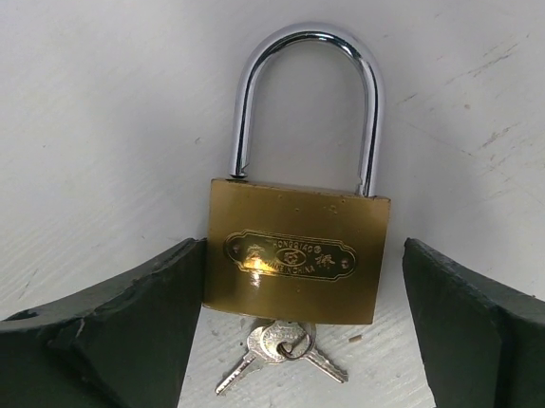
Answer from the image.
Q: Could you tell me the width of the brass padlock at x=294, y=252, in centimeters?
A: 5.5
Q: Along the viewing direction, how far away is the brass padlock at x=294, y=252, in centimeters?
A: 13.2
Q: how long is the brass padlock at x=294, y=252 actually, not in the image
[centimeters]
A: 11.0
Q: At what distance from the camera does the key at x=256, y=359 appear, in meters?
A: 0.160
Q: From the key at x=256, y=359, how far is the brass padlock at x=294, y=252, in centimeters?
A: 6.0
